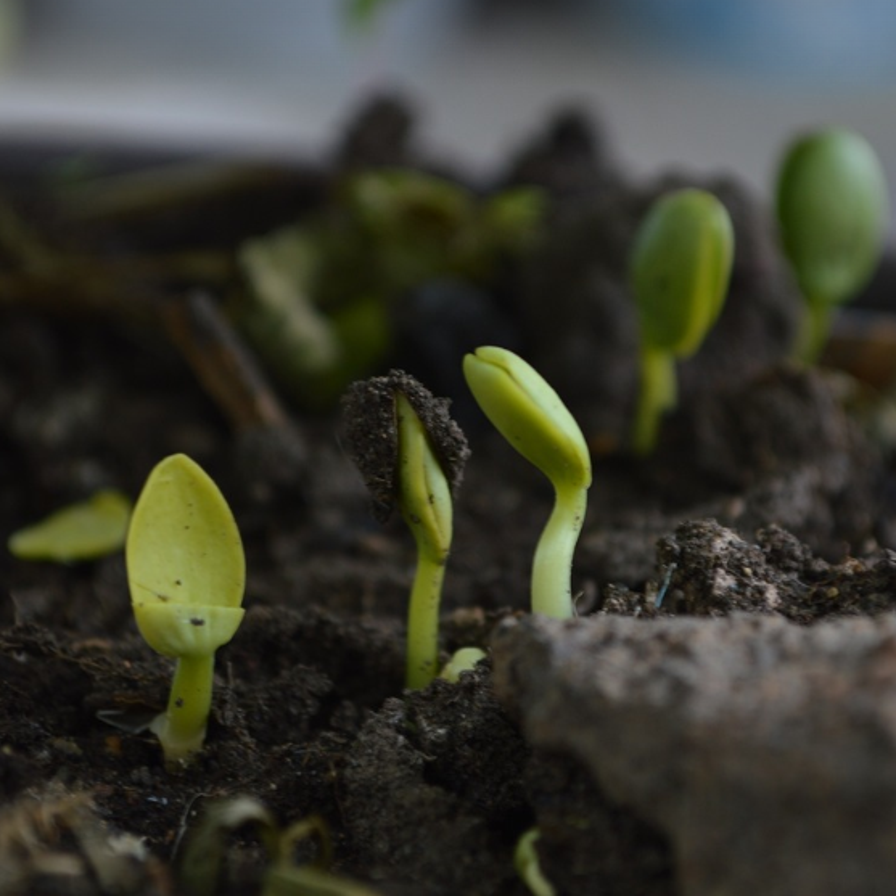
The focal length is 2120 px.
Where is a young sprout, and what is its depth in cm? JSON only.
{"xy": [414, 480], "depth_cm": 20.3}
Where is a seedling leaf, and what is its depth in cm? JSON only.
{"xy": [681, 269], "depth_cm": 24.9}
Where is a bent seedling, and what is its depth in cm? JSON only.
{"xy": [185, 592], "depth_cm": 20.1}
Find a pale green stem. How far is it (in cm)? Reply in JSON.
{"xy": [423, 623], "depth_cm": 21.5}
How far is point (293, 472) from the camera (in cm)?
27.1
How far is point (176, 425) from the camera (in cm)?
29.6
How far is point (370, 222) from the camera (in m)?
0.323
